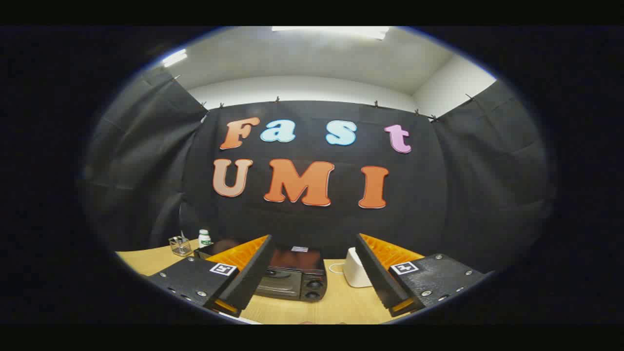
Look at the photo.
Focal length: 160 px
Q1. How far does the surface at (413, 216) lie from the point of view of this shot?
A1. about 74.9 centimetres

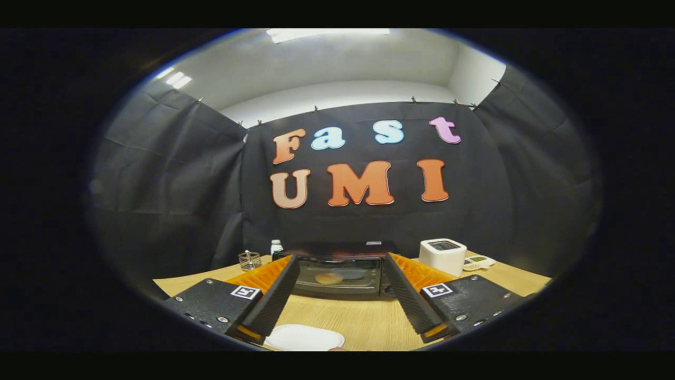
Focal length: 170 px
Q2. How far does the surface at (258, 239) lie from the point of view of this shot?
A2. about 102.6 centimetres

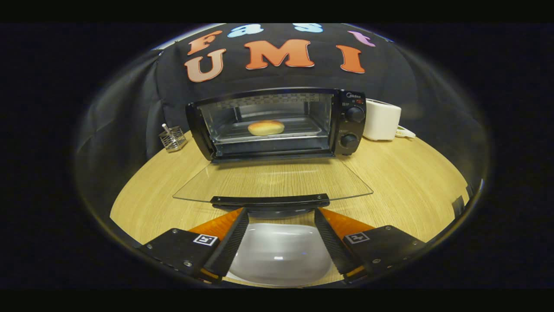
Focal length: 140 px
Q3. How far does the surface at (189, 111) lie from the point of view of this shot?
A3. about 23.9 centimetres

